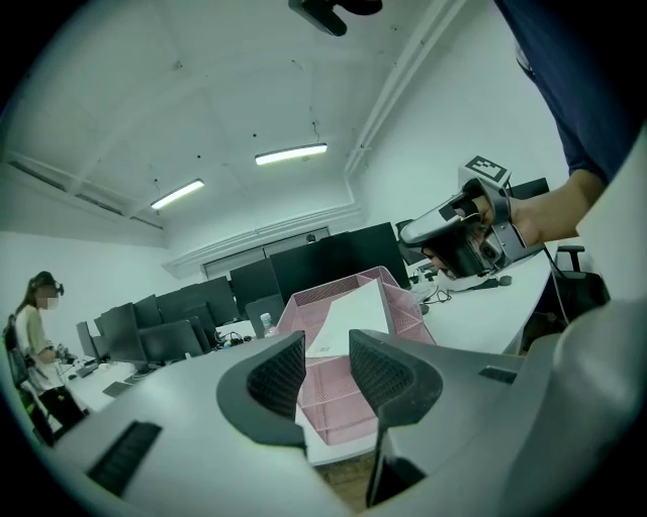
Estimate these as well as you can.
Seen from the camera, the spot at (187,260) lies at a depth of 285.5 centimeters.
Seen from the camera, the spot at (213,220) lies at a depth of 297.6 centimeters.
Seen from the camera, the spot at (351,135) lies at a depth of 255.4 centimeters.
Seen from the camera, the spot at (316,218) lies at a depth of 339.7 centimeters.
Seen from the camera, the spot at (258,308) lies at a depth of 68.7 centimeters.
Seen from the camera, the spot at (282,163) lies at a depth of 278.8 centimeters.
